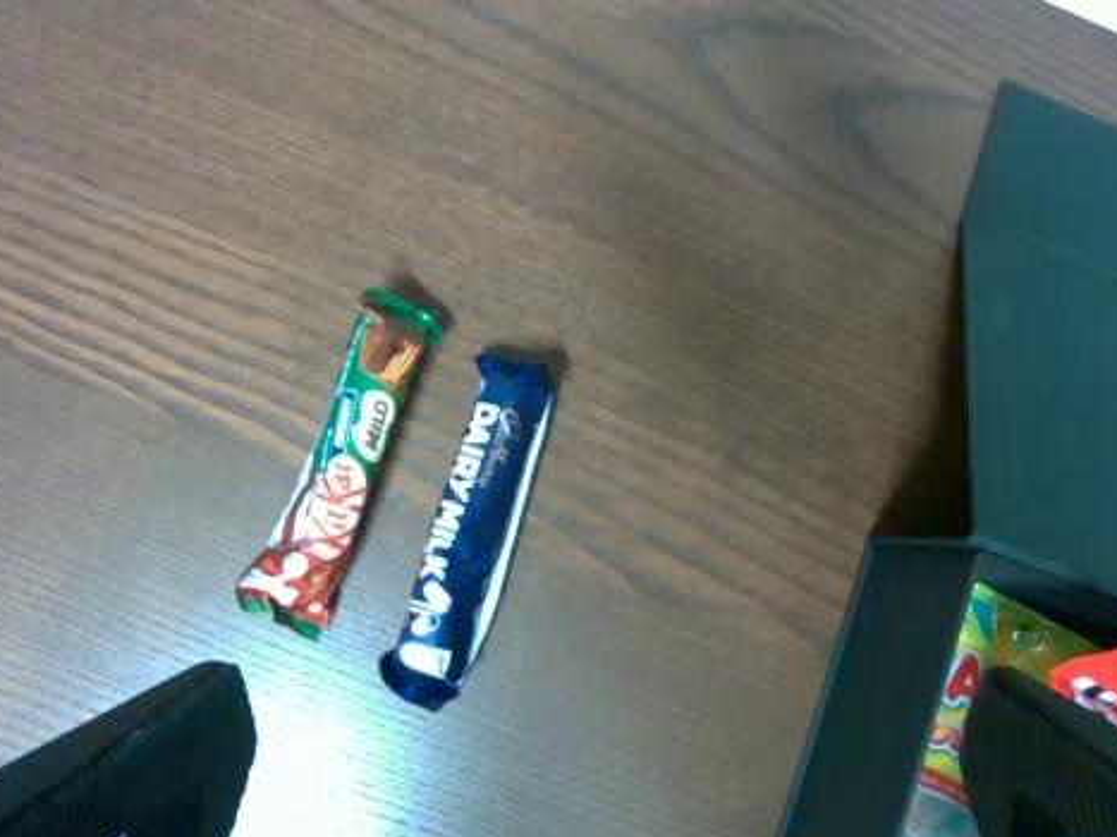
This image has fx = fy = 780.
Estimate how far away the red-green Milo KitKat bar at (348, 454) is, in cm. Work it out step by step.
Physical size ≈ 13.6 cm
Opposite edges: (276, 618), (414, 305)
Size in the image = √((414 - 276)² + (618 - 305)²) = 342 px
Distance from the camera = focal length · physical size / size in the image = 780 · 13.6 / 342 = 31.0 cm
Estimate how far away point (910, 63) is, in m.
0.382
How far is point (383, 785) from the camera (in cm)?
31.8
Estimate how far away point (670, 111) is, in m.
0.365
